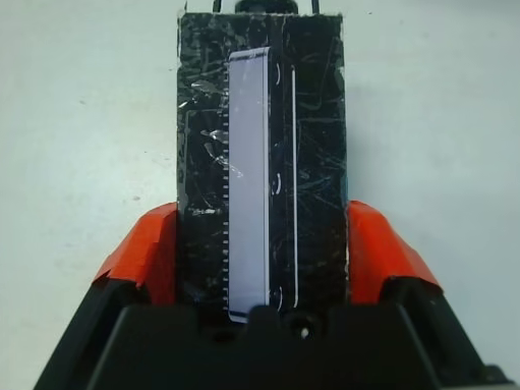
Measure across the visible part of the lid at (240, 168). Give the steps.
Real span ~ 6.1 cm
Endpoints: (178, 168), (346, 168)
Apparent span = 346 - 178 = 168 px
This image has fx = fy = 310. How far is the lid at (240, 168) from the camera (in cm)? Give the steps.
Depth = focal length * real span / apparent span = 310 * 6.1 / 168 = 11.3 cm
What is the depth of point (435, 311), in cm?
7.2
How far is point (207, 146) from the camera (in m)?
0.112
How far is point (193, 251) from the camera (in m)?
0.109
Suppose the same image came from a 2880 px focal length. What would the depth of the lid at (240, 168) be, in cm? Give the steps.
Depth = focal length * real span / apparent span = 2880 * 6.1 / 168 = 104.6 cm
